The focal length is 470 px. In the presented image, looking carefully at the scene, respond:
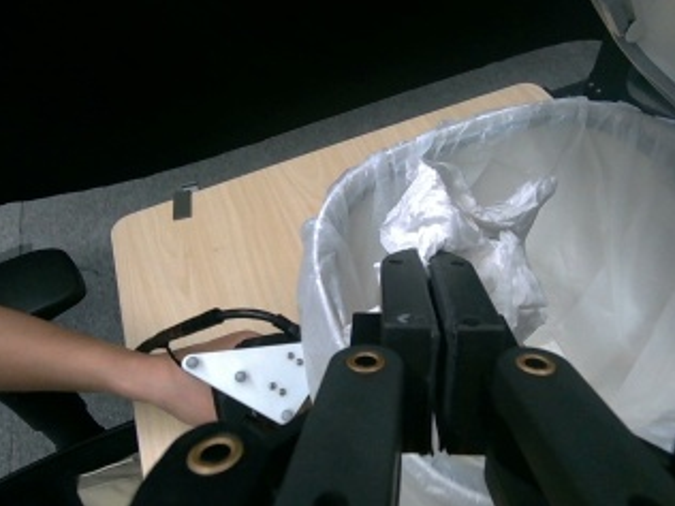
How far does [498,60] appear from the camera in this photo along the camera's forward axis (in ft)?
5.204

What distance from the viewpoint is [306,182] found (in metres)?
0.578

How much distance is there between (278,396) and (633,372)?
0.218 meters

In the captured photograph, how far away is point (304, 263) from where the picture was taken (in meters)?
0.217

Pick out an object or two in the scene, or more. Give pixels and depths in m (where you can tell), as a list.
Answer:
- crumpled white tissue (464, 225): 0.131 m
- clear liner (671, 306)

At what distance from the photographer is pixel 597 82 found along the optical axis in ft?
4.898

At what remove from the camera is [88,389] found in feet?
1.236

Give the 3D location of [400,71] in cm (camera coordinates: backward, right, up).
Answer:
(-138.6, 19.2, 54.8)

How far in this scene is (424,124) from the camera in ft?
2.030

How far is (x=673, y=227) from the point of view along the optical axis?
0.233 m

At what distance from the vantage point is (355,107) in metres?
1.434

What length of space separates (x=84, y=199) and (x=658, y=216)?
1.601m

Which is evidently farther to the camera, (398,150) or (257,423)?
(257,423)

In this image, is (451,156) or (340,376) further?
(451,156)

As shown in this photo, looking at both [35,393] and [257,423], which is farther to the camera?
[35,393]

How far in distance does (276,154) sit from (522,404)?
1.373 m

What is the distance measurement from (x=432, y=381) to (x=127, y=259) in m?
0.522

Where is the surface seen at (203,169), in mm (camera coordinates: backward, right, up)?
(-1386, -385, 243)
